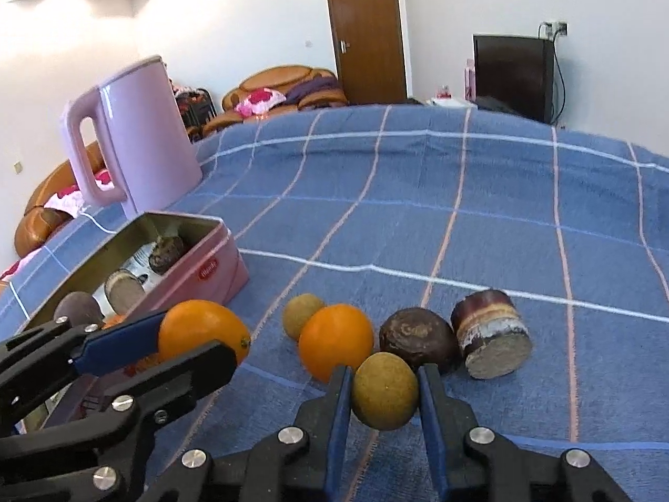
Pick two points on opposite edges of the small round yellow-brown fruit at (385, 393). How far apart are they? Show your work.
Physical size: about 2.9 cm
Opposite edges: (385, 352), (385, 431)
Size in pixels = 431 - 352 = 79 px
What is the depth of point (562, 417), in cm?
12.5
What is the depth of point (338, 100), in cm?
279.8
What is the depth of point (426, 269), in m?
0.210
